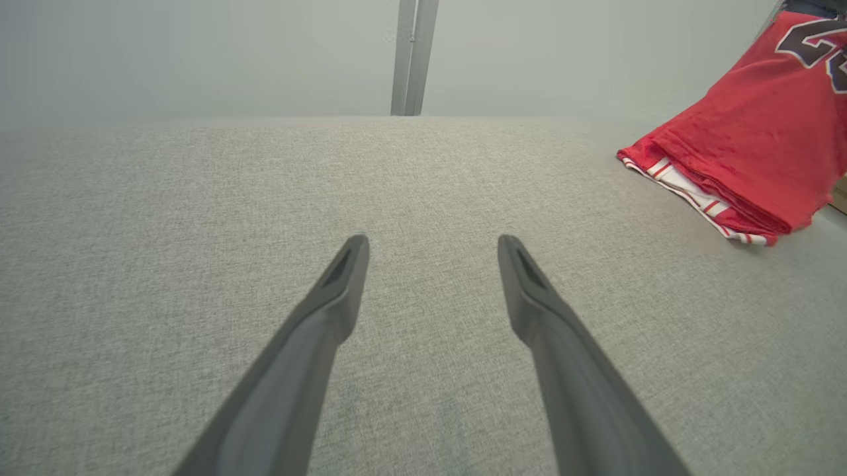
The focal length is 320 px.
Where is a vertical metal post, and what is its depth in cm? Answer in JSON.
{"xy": [411, 55], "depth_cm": 63.9}
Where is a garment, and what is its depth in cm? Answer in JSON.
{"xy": [747, 153], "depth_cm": 31.1}
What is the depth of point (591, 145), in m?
0.411
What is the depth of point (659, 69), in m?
0.859
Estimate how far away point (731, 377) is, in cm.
18.9
